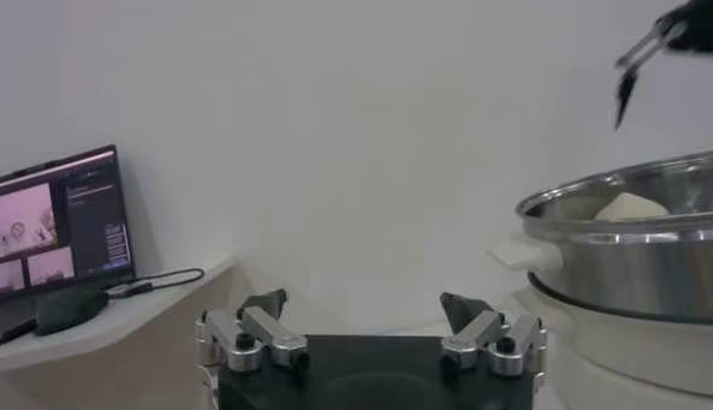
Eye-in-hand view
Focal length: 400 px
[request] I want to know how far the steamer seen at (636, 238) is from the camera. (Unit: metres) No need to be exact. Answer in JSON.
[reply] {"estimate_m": 0.28}
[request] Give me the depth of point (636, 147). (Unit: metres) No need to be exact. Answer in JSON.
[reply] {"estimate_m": 0.64}
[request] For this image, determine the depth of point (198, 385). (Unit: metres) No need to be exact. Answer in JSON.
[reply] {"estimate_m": 0.79}
